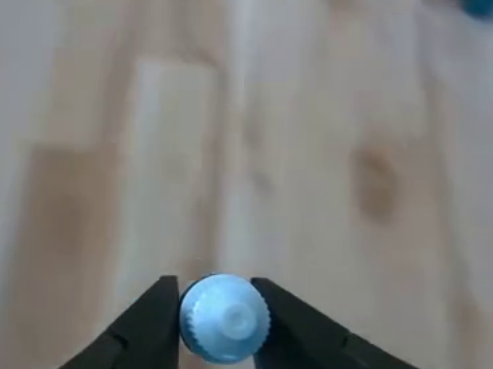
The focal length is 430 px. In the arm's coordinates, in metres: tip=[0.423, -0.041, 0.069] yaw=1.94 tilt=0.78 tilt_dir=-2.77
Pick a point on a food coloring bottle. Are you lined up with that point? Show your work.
Food coloring bottle: at (223, 319)
Spot straight below the gripper: (222, 300)
Error right in the image ≈ -0.003 m
Error up in the image ≈ -0.011 m
Image right, in the arm's axes = (cos(yaw), sin(yaw)) = (cos(1.94), sin(1.94)) = (-0.361, 0.933)
Image up, in the arm's axes = (-sin(yaw), cos(yaw)) = (-0.933, -0.361)
Move = error right × image right + error up × image up = -0.003 × (-0.361, 0.933) + (-0.011) × (-0.933, -0.361) = (0.011, 0.001) m
Target = tip + move = (0.423, -0.041) + (0.011, 0.001) = (0.434, -0.040) m
Length of the move = √(0.011² + 0.001²) = 0.011 m
Lined up (within 0.02 m)? 0.011 < 0.02, so yes
